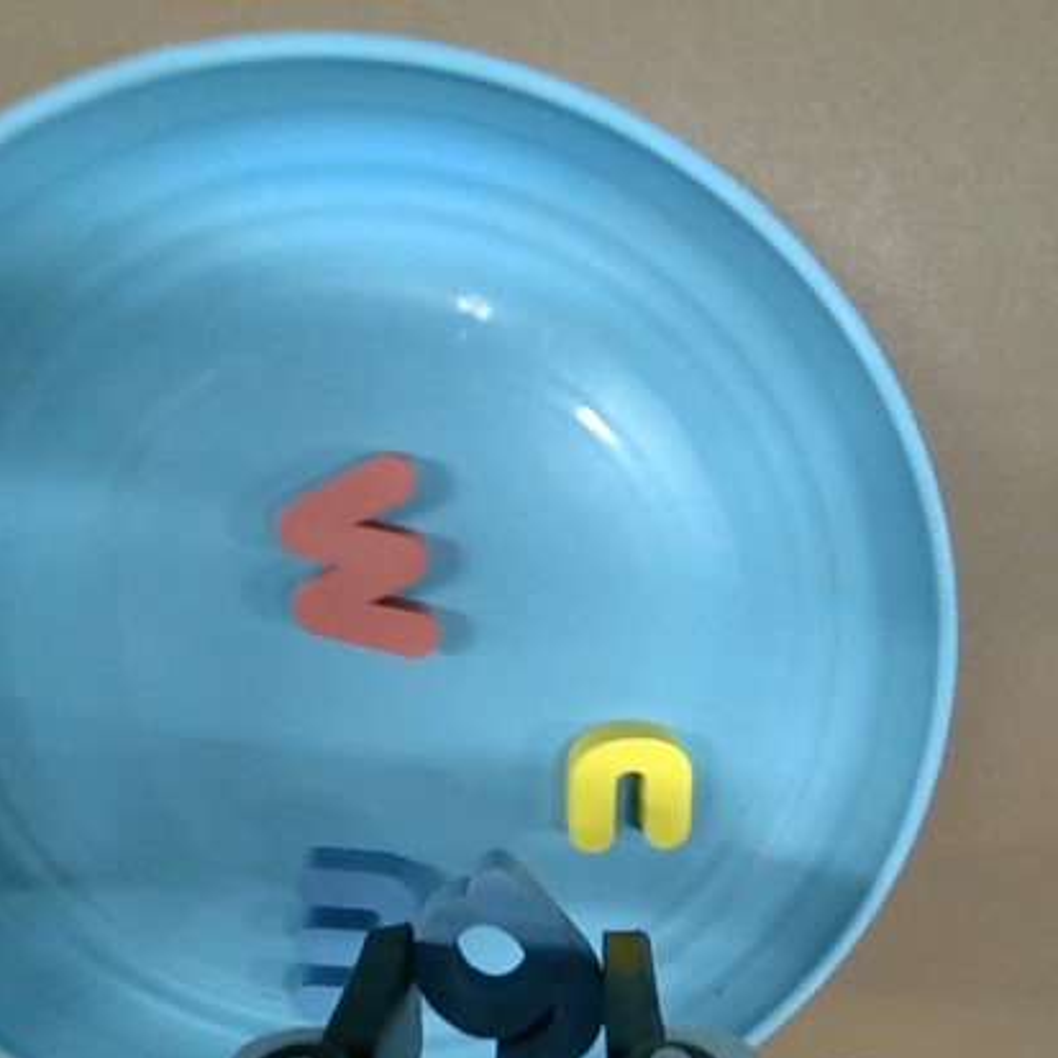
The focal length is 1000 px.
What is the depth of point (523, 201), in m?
0.157
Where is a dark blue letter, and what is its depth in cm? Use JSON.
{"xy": [526, 967], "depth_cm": 14.8}
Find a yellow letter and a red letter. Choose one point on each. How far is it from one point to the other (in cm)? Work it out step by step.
Yellow letter: at (631, 746), depth ≈ 18.4 cm
Red letter: at (362, 593), depth ≈ 17.1 cm
Offset across the image ≈ 5.5 cm
Depth offset = 18.4 - 17.1 = 1.3 cm
Total distance = √(offset across the image² + depth offset²) = √(5.5² + 1.3²) = 5.7 cm
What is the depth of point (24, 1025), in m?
0.183
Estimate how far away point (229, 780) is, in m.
0.188
